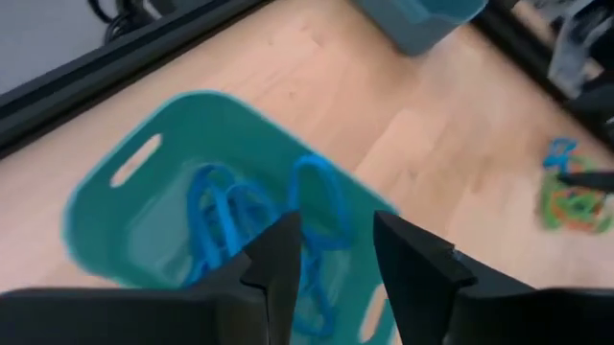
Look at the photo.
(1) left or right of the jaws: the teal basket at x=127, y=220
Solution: left
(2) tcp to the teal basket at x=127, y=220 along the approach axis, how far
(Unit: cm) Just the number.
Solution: 5.4
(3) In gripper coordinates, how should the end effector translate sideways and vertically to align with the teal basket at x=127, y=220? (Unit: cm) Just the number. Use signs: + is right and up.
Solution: -11.0, -2.6
